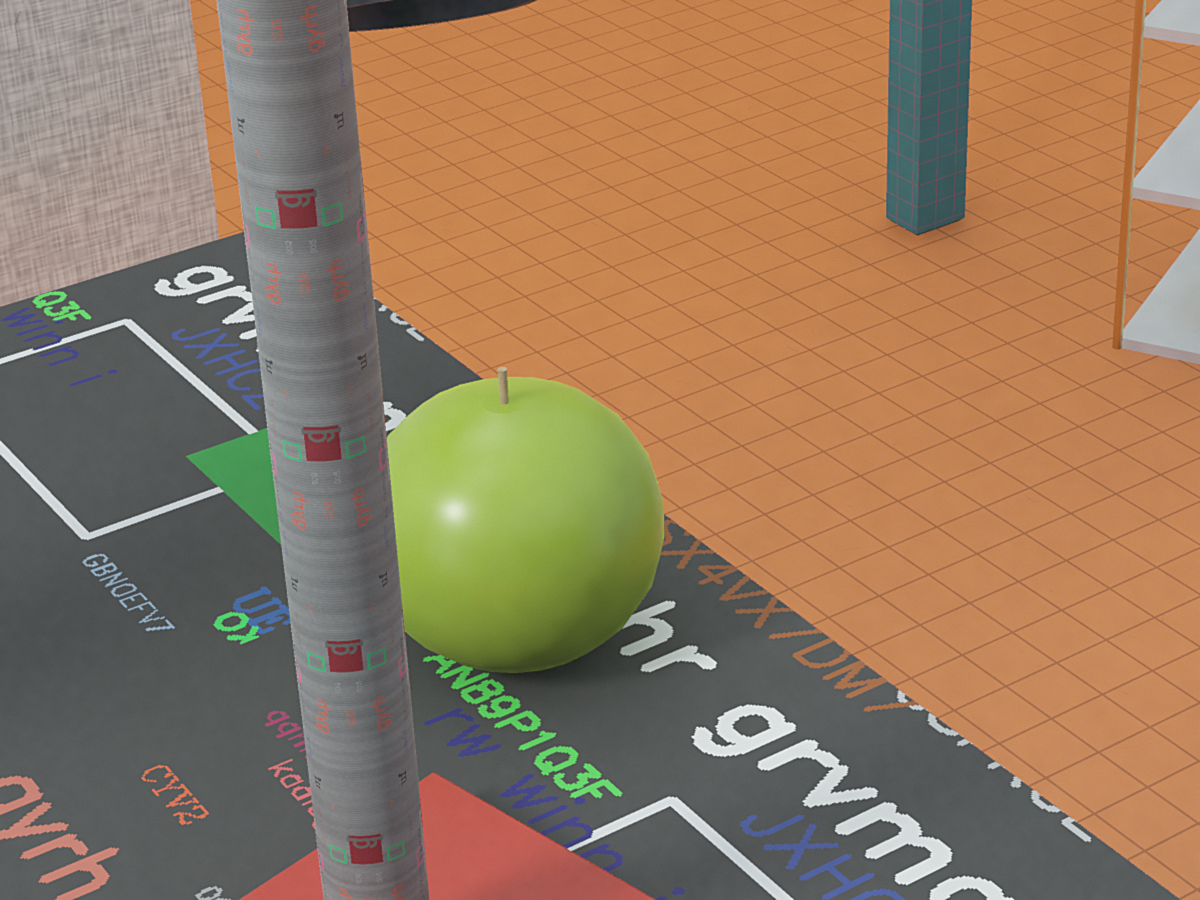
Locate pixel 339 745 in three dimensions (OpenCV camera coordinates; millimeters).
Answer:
(-56, 63, 573)

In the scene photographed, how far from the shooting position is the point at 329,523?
543mm

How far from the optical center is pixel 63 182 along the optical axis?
103.2 centimetres

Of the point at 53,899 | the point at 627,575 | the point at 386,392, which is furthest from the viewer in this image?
the point at 386,392

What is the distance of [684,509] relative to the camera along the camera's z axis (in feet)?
6.937

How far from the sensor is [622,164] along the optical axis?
2.670 m

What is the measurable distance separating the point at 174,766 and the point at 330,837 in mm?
139

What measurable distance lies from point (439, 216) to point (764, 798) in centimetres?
192.6

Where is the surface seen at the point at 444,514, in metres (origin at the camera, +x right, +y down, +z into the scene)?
(-0.041, 0.017, 0.703)

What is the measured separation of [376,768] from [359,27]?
369 mm

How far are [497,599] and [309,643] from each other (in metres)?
0.146

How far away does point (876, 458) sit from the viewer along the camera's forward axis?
216.9 centimetres

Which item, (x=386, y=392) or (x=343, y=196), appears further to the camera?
(x=386, y=392)

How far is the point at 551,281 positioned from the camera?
96.79 inches

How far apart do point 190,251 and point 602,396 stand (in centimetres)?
130.2

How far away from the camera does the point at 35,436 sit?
34.23 inches

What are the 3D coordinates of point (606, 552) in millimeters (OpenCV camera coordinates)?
(2, 27, 709)

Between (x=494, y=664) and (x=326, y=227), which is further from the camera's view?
(x=494, y=664)

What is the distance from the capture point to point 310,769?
58.4 centimetres

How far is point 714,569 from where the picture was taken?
0.787 meters

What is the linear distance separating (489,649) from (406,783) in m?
0.133

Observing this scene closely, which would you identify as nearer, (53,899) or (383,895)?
(383,895)

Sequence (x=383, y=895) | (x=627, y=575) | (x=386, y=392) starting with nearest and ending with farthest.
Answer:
1. (x=383, y=895)
2. (x=627, y=575)
3. (x=386, y=392)
